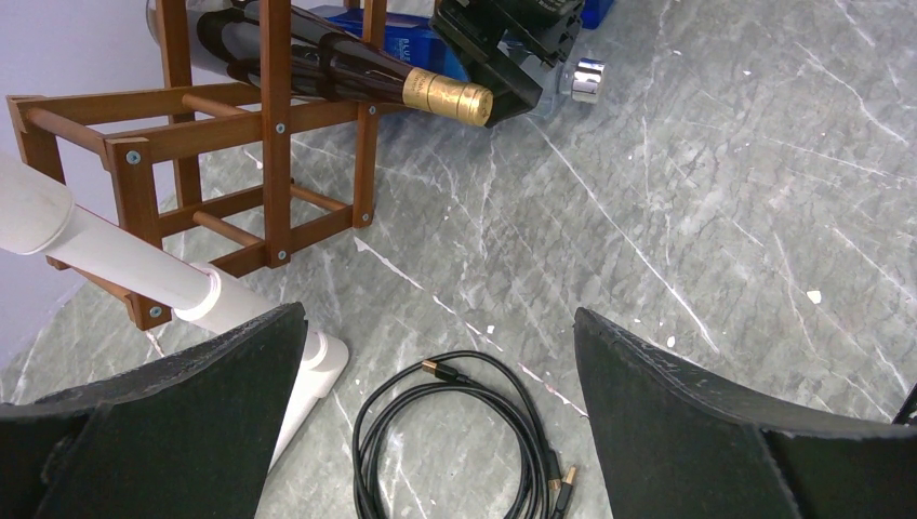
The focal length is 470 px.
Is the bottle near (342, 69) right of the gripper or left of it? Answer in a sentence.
Relative to my fingers, the bottle near (342, 69) is on my left.

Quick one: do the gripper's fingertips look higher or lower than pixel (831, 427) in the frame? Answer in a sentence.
The gripper's fingertips are higher in the frame.

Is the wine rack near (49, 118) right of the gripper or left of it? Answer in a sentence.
Relative to my fingers, the wine rack near (49, 118) is on my left.

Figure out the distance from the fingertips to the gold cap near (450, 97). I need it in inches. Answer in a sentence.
Distance from the claw tips to the gold cap near (450, 97) is estimated at 9.2 inches.

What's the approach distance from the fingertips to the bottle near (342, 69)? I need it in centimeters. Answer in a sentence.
The forward offset of the bottle near (342, 69) from the gripper's fingertips along the approach axis is 26.5 centimeters.

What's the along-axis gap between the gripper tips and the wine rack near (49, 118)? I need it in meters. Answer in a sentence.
Looking down the gripper's axis, the fingertips are behind the wine rack near (49, 118) by 0.177 meters.

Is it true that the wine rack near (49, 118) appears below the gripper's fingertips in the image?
No.

